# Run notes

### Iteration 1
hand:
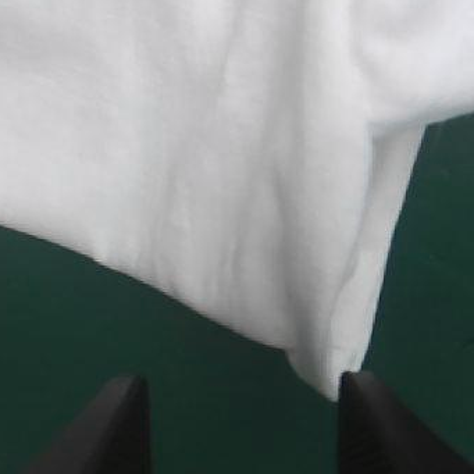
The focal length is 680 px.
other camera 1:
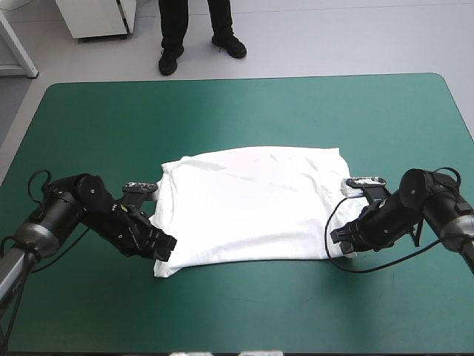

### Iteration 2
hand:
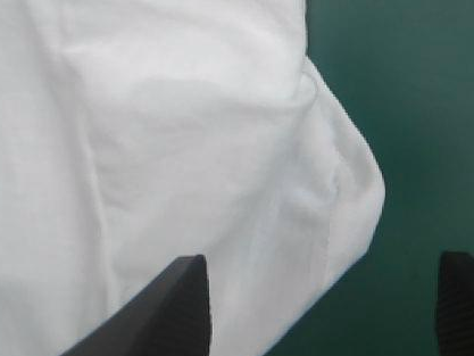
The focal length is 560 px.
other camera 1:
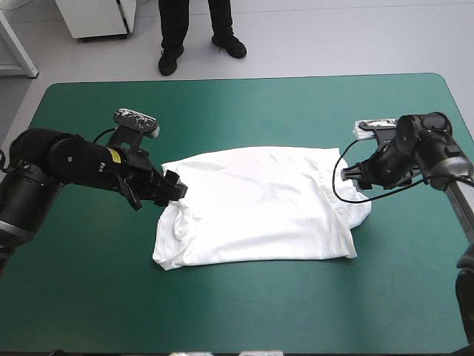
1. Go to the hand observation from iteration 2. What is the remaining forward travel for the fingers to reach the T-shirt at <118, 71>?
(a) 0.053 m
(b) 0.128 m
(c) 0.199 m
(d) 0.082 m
(d)
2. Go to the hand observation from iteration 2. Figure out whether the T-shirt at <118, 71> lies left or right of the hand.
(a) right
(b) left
(b)
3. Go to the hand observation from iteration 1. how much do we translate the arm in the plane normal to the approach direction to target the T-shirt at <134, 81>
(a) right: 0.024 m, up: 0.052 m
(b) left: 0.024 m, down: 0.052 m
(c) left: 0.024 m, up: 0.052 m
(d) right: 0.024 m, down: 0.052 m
(c)
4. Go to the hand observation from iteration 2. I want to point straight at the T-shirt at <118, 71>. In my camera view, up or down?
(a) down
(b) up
(b)
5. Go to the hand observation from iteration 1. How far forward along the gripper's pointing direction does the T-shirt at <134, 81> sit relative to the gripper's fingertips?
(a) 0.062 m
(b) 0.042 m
(a)
